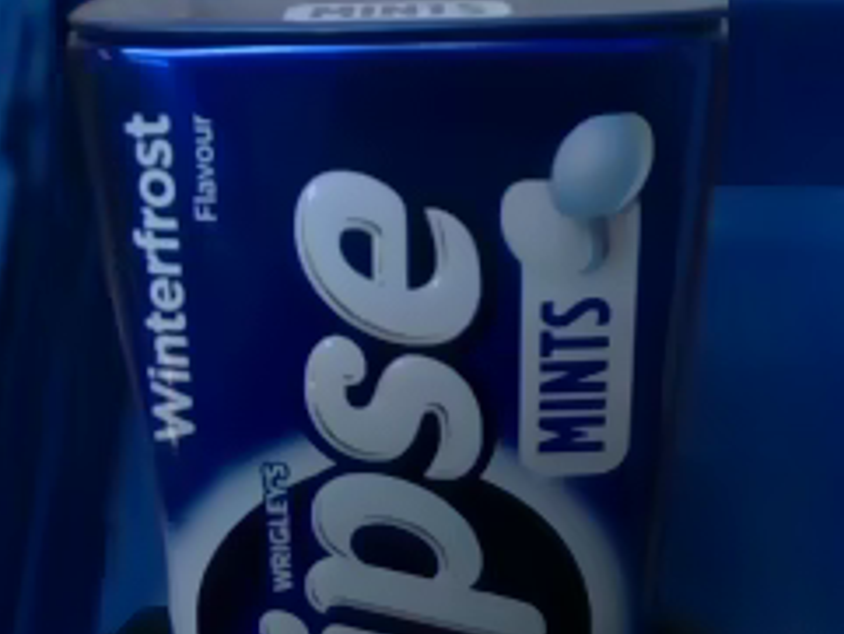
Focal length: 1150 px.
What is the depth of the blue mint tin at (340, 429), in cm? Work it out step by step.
Real span ≈ 3.2 cm
Opposite edges: (145, 429), (667, 429)
Apparent span = 667 − 145 = 522 px
Distance = focal length × real span / apparent span = 1150 × 3.2 / 522 = 7.0 cm
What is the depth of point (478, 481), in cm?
7.0
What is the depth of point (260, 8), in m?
0.067
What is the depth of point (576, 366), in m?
0.068
